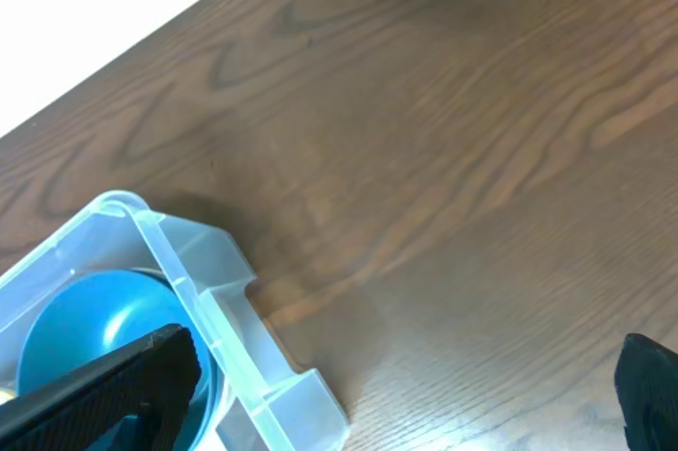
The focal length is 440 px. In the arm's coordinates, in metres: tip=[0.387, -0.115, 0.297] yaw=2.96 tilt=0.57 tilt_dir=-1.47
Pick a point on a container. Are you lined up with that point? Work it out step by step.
Container: at (285, 416)
Where the gripper would land: (461, 284)
Offset right in the image ~ -0.123 m
Offset up in the image ~ -0.093 m
Image right, in the arm's axes = (cos(yaw), sin(yaw)) = (cos(2.96), sin(2.96)) = (-0.984, 0.181)
Image up, in the arm's axes = (-sin(yaw), cos(yaw)) = (-0.181, -0.984)
Move = offset right * image right + offset up * image up = -0.123 * (-0.984, 0.181) + (-0.093) * (-0.181, -0.984) = (0.138, 0.069) m
New position = tip + move = (0.387, -0.115) + (0.138, 0.069) = (0.525, -0.046) m
Distance to move = sqrt(0.138**2 + 0.069**2) = 0.154 m
Lined up (within 0.02 m)? 0.154 >= 0.02, so no
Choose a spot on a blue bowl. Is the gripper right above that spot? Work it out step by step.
Blue bowl: at (115, 304)
Where the gripper would land: (461, 284)
Offset right in the image ~ -0.304 m
Offset up in the image ~ -0.021 m
Image right, in the arm's axes = (cos(yaw), sin(yaw)) = (cos(2.96), sin(2.96)) = (-0.984, 0.181)
Image up, in the arm's axes = (-sin(yaw), cos(yaw)) = (-0.181, -0.984)
Move = offset right * image right + offset up * image up = -0.304 * (-0.984, 0.181) + (-0.021) * (-0.181, -0.984) = (0.303, -0.034) m
New position = tip + move = (0.387, -0.115) + (0.303, -0.034) = (0.690, -0.149) m
Distance to move = sqrt(0.303**2 + (-0.034)**2) = 0.305 m
Lined up (within 0.02 m)? 0.305 >= 0.02, so no
